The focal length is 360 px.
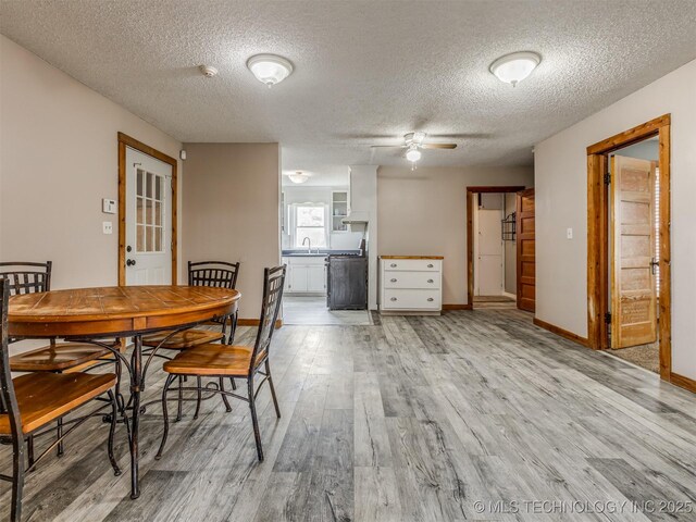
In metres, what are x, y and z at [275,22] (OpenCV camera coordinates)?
(-0.43, -1.42, 2.16)

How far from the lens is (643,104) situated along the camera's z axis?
3.02 meters

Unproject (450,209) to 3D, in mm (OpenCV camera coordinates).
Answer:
(1722, -865, 6094)

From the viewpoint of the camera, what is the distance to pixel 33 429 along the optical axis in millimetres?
1224

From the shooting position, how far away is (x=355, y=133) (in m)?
4.26

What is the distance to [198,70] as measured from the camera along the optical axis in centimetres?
276

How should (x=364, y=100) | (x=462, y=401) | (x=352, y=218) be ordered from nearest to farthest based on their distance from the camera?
(x=462, y=401), (x=364, y=100), (x=352, y=218)

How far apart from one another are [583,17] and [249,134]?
3.37m

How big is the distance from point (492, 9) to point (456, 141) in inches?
104

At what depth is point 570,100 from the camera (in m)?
3.29

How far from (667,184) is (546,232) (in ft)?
5.79

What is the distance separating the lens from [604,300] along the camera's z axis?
3.63 meters

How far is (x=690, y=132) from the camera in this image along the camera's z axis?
8.52 ft

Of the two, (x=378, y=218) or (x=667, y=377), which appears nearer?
(x=667, y=377)

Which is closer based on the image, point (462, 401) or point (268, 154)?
point (462, 401)

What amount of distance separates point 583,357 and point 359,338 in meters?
2.18

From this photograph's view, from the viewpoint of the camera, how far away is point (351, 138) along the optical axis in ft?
14.7

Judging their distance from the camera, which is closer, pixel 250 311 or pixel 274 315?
pixel 274 315

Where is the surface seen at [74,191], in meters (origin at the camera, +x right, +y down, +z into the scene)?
(-2.23, -0.56, 2.96)

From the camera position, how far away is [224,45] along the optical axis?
2.41 meters

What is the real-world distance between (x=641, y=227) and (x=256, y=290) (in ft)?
14.1

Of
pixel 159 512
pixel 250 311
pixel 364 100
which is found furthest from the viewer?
pixel 250 311

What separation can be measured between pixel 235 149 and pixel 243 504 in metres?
4.20
